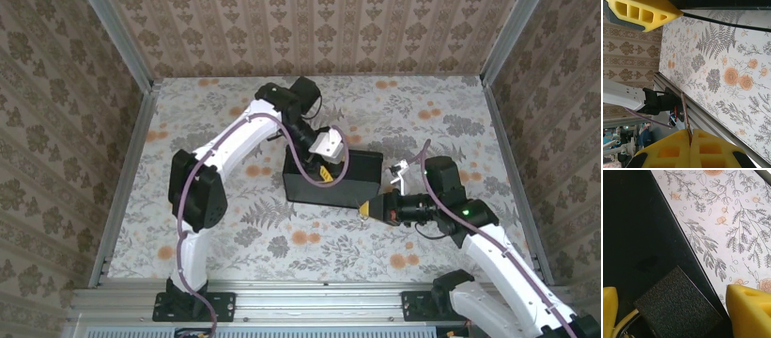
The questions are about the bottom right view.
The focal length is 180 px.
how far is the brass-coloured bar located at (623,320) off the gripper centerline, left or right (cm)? Left by 2.4 cm.
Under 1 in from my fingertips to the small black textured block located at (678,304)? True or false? True.
